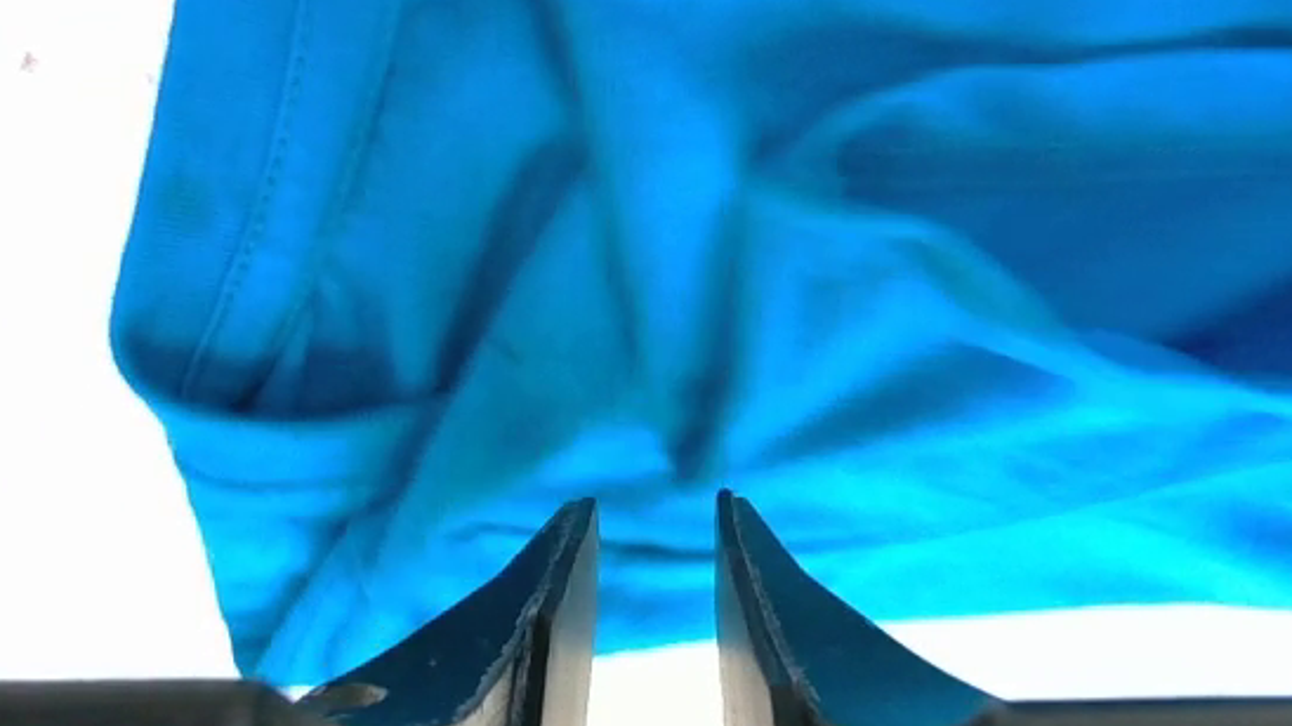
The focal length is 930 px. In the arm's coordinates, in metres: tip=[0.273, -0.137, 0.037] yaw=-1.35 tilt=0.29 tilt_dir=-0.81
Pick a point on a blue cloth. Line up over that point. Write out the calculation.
Blue cloth: at (927, 192)
Where the gripper would land: (631, 461)
Gap right in the picture ≈ 0.048 m
Gap up in the picture ≈ 0.044 m
Picture right, in the arm's axes = (cos(yaw), sin(yaw)) = (cos(-1.35), sin(-1.35)) = (0.219, -0.976)
Picture up, in the arm's axes = (-sin(yaw), cos(yaw)) = (0.976, 0.219)
Move = gap right × picture right + gap up × picture up = 0.048 × (0.219, -0.976) + 0.044 × (0.976, 0.219) = (0.053, -0.037) m
Target = tip + move = (0.273, -0.137) + (0.053, -0.037) = (0.326, -0.174) m
Distance to move = √(0.053² + (-0.037)²) = 0.065 m
Lined up before moving (within 0.02 m)? 0.065 ≥ 0.02, so no
